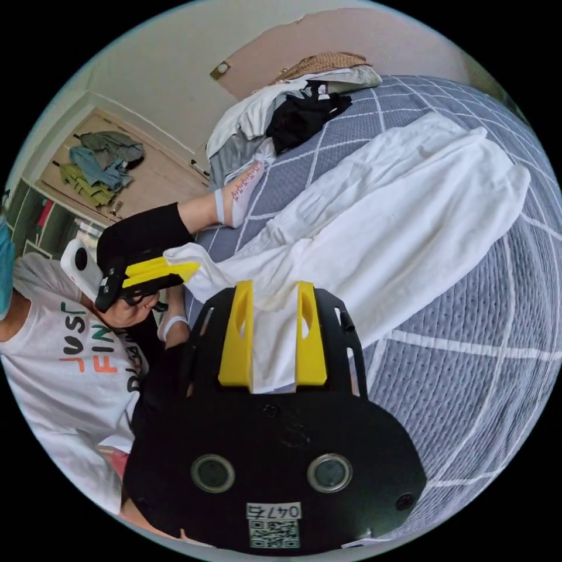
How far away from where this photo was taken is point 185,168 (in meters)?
1.668

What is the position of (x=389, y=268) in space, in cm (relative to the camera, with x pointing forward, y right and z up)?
(20.4, 15.0, 2.3)

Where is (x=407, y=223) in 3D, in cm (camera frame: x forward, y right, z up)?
(20.1, 19.4, 9.5)

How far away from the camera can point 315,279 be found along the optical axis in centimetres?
25.0

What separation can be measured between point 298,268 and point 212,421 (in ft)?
0.809

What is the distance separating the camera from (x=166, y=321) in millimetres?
505

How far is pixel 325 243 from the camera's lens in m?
0.257

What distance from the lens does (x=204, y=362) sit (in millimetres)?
64

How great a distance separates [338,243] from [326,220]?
0.183ft

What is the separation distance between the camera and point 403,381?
15.7 centimetres

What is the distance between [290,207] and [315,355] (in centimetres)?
34.1

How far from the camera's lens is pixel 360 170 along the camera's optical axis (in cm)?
25.9

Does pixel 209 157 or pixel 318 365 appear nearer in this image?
pixel 318 365

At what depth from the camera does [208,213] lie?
1.556ft

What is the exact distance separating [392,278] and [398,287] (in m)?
0.015

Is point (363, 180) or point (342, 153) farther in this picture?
point (342, 153)

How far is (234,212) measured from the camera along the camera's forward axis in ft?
1.549

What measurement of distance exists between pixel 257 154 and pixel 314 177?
0.315 meters

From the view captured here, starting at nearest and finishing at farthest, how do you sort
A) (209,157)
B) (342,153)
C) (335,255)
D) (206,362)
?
(206,362) < (335,255) < (342,153) < (209,157)

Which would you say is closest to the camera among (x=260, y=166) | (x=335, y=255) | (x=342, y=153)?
(x=335, y=255)

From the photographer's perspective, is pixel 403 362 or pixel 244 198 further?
pixel 244 198

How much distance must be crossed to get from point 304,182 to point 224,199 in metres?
0.259

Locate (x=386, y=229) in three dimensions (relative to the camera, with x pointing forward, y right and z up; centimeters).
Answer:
(21.9, 16.3, 8.7)
